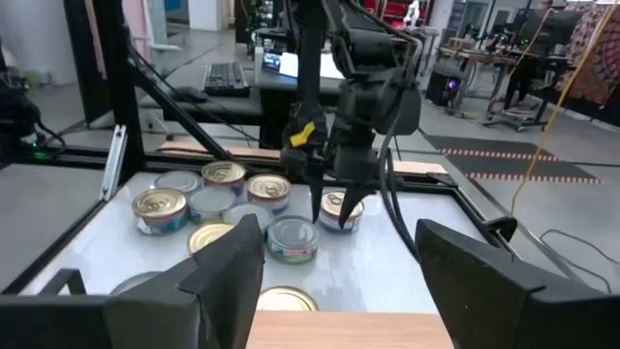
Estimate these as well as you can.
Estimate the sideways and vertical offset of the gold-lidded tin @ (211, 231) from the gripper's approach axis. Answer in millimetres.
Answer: The sideways and vertical offset from the gripper's axis to the gold-lidded tin @ (211, 231) is 168 millimetres to the left and 191 millimetres down.
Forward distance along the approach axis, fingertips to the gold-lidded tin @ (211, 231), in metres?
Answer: 0.326 metres forward.
